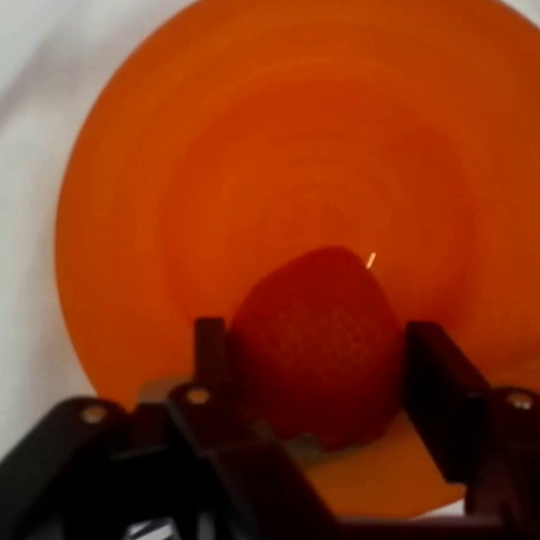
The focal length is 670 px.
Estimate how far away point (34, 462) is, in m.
0.10
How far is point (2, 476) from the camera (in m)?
0.10
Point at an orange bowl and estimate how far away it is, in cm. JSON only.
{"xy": [348, 108], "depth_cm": 16.7}
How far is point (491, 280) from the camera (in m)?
0.17
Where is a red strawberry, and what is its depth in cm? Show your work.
Pixel: (315, 334)
Edge pixels: (295, 260), (341, 447)
Span in pixels = √((341 − 295)² + (447 − 260)²) = 193 px
Real span ≈ 4.6 cm
Distance from the camera = focal length × real span ÷ span in pixels = 670 × 4.6 ÷ 193 = 16.0 cm
